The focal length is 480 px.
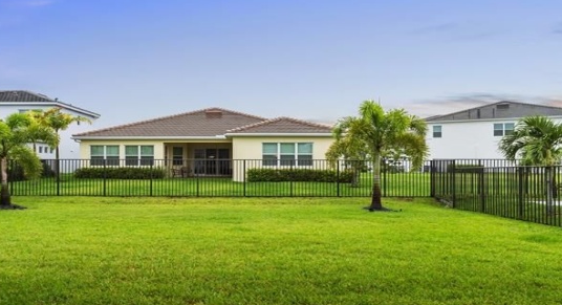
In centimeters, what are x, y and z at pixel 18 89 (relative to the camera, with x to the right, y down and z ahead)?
(-1997, -476, 3493)

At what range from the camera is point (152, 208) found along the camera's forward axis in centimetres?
1375

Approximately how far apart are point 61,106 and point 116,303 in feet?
108

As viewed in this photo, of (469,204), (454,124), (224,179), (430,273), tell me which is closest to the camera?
(430,273)

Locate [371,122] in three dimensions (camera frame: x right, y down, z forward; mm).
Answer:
(2598, -871, 14136)

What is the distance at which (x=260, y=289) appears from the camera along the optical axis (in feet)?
16.2

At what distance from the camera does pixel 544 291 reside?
5.06 metres

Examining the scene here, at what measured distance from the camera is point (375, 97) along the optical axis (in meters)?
14.5

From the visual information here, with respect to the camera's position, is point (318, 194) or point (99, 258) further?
point (318, 194)

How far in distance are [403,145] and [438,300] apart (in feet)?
33.3

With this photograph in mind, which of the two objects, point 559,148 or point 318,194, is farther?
point 318,194

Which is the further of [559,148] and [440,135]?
[440,135]

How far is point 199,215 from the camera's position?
11.6 metres

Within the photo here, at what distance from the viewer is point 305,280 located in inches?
210

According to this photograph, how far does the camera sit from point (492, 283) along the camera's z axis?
17.5 ft

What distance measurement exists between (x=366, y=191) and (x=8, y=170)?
1327cm

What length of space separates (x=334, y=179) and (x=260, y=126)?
606cm

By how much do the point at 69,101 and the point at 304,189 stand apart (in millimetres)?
24353

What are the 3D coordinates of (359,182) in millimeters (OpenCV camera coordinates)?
(3136, 1258, 19745)

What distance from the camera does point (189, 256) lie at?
656cm

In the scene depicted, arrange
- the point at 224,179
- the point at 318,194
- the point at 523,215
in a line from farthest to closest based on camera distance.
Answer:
the point at 224,179
the point at 318,194
the point at 523,215

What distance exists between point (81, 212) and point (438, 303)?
1028cm

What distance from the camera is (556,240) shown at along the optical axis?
26.9 feet
